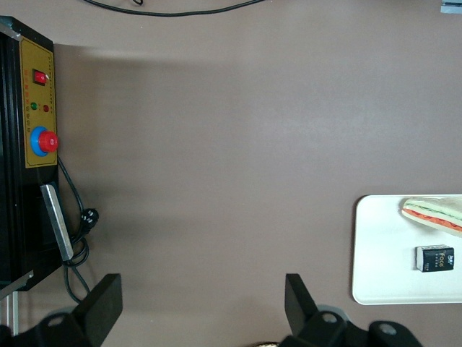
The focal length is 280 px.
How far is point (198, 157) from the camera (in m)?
0.589
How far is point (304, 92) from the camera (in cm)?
58.4
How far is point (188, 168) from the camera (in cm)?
59.0
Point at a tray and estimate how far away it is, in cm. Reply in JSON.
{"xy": [387, 277], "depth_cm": 63.5}
